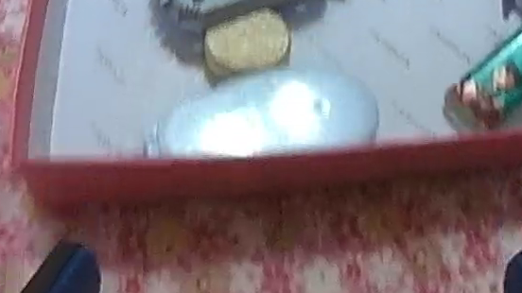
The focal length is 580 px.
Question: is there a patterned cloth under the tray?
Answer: Yes, the tray is on a red and cream patterned cloth.

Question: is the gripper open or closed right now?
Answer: Open.

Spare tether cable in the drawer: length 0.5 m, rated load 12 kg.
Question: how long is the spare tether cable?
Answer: The spare tether cable is 0.5 m long.

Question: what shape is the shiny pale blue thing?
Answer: It's a smooth, elongated oval.

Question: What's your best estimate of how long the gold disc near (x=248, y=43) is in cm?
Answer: Roughly 3.3 centimeters

